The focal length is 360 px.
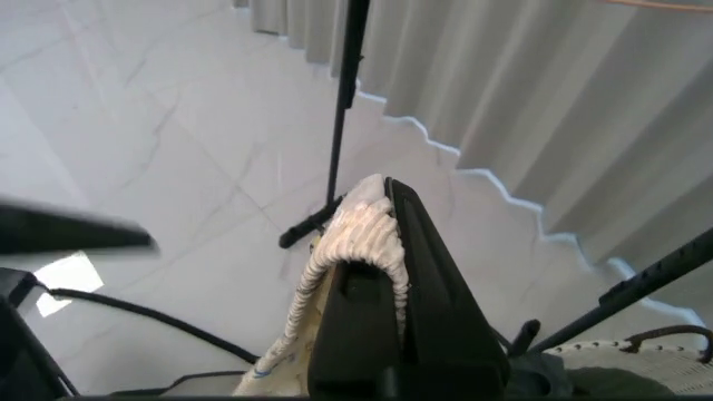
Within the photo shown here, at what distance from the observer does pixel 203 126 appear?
143.2cm

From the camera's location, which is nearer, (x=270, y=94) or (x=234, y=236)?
(x=234, y=236)

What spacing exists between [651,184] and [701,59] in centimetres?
35.4

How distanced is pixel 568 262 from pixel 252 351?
110.4 cm

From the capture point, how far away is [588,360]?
0.638 meters

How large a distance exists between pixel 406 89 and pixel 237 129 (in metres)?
0.725

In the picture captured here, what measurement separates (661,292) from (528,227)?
0.446m

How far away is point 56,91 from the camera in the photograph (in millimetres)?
1410

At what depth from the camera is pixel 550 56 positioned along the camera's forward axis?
109.0 cm

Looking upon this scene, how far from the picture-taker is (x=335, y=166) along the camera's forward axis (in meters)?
1.062

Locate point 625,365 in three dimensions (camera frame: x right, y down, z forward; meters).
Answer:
(0.510, 0.311, 0.660)

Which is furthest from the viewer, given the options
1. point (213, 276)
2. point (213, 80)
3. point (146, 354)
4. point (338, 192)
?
point (213, 80)

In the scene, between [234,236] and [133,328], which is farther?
[234,236]

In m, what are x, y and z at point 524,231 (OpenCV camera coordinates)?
(0.638, 0.116, 1.333)

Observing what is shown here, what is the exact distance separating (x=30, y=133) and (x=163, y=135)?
1.427ft

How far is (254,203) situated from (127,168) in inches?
18.18

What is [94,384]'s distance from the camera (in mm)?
839

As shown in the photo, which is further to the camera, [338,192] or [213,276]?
[338,192]

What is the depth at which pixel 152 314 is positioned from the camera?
94.6cm

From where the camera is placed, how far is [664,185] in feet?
3.291

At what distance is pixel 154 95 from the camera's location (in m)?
1.498

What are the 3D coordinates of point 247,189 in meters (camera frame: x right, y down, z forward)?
(-0.372, -0.036, 1.265)

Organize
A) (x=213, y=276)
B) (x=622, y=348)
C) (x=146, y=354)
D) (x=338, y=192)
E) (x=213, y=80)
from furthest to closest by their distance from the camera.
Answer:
(x=213, y=80) → (x=338, y=192) → (x=213, y=276) → (x=146, y=354) → (x=622, y=348)
